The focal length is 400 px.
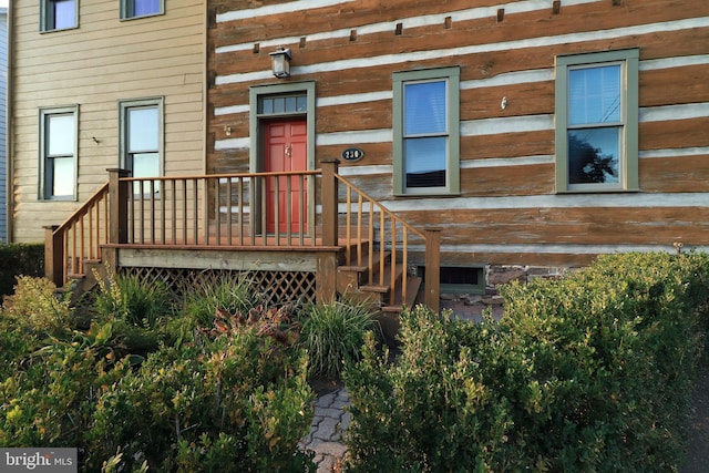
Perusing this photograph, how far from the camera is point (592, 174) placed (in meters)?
5.21

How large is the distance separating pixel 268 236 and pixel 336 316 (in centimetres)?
247

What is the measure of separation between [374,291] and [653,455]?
2535mm

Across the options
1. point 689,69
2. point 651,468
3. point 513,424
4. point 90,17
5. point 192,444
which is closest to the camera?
point 192,444

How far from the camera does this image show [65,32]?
7535 mm

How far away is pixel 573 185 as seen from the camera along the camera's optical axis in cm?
523

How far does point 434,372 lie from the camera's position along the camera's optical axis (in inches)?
61.9

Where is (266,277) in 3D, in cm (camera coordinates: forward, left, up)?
(454, 100, -46)

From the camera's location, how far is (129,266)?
4852 mm

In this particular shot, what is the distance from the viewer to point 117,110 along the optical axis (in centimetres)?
724

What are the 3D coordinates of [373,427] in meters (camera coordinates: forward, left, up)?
(1.40, -0.07, -0.66)

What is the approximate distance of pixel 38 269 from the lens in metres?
6.85

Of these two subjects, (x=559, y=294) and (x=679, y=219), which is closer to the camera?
(x=559, y=294)

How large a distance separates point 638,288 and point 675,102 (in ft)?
12.0

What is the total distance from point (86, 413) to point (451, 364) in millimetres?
1199

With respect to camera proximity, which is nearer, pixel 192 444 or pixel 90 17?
pixel 192 444

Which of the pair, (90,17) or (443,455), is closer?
(443,455)

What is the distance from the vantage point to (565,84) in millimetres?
5176

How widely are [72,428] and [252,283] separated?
3283mm

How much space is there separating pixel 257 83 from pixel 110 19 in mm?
3342

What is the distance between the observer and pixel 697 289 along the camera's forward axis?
11.0 feet

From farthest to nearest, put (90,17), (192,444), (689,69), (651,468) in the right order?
1. (90,17)
2. (689,69)
3. (651,468)
4. (192,444)

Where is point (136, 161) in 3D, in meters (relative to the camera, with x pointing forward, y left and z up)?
(7.27, 3.94, 1.36)
